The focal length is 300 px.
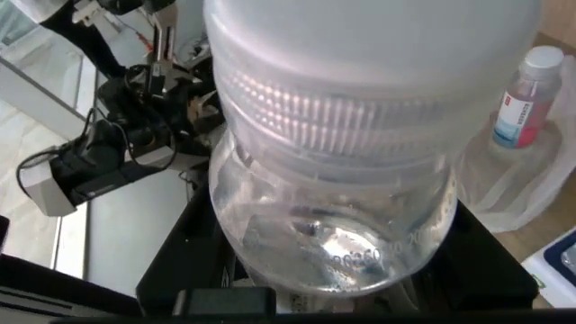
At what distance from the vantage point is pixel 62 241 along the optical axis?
1.526m

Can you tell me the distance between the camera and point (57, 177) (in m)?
0.499

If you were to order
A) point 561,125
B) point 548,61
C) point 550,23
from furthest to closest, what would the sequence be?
point 550,23 → point 561,125 → point 548,61

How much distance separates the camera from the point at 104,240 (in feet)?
4.877

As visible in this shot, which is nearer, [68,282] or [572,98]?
[68,282]

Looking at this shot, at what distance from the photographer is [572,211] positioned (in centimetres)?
42.4

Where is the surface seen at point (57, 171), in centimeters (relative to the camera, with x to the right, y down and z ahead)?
(-39.4, 1.8, 49.7)

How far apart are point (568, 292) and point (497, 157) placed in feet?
0.761

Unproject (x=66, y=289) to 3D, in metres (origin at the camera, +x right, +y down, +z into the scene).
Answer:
(-0.196, 0.114, 0.257)

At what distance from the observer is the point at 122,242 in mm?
1431

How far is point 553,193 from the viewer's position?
38.0 cm

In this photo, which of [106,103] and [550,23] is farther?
[550,23]

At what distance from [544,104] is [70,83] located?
289.6cm

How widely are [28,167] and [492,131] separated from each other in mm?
812

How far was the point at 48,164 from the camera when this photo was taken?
0.495 metres

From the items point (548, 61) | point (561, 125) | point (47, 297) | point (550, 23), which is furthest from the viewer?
point (550, 23)

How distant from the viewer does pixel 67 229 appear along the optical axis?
1567 millimetres

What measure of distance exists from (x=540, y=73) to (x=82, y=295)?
545 millimetres

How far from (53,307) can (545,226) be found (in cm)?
60.5

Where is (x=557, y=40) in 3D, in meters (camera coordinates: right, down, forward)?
(0.521, -0.234, 0.561)

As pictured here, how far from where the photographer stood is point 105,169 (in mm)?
509

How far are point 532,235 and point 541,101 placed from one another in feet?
0.653
